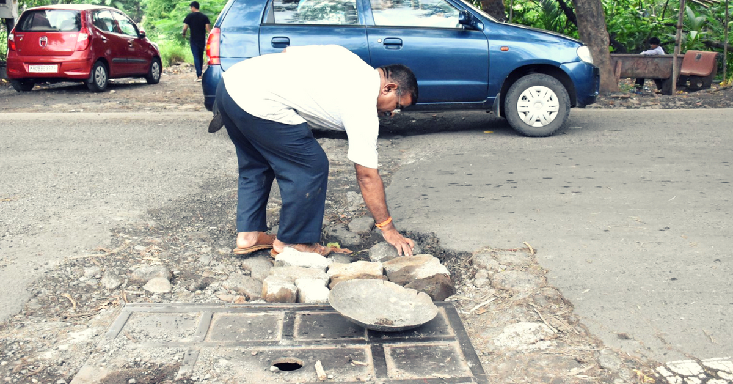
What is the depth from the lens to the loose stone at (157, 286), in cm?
333.2
